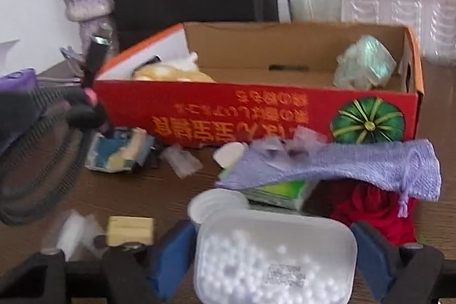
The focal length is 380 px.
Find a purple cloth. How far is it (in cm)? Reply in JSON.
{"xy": [405, 167], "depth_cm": 21.6}
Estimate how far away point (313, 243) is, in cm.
11.8
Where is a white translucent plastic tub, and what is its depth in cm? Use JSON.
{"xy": [259, 264], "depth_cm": 11.7}
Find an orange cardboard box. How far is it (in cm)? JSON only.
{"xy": [273, 73], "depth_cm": 50.0}
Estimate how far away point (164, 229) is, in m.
0.252
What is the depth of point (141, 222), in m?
0.240
